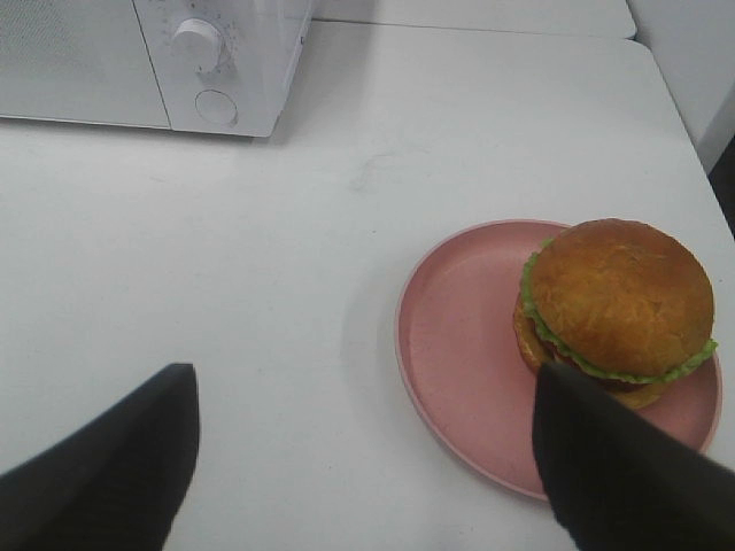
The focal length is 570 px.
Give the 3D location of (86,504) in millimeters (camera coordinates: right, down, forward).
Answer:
(-35, 31, 72)

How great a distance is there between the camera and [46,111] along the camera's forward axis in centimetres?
52.2

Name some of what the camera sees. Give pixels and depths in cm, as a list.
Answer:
- pink plate (459,344): 39.1 cm
- burger (614,304): 30.7 cm

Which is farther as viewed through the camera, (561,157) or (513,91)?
(513,91)

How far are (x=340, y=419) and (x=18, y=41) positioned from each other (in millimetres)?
398

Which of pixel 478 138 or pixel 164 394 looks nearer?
pixel 164 394

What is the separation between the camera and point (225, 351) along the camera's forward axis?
0.395 m

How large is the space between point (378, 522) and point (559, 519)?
24.1cm

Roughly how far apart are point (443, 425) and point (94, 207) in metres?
0.335

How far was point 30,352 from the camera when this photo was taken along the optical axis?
1.289 feet

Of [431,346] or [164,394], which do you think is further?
[431,346]

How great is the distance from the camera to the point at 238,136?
21.39 inches

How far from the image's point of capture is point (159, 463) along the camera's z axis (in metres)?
0.097

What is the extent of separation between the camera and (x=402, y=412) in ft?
1.206

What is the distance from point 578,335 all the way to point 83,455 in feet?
0.931

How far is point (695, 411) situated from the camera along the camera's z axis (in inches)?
13.99

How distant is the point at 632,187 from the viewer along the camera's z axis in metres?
0.508

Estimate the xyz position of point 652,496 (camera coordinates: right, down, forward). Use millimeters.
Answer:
(39, 33, 79)
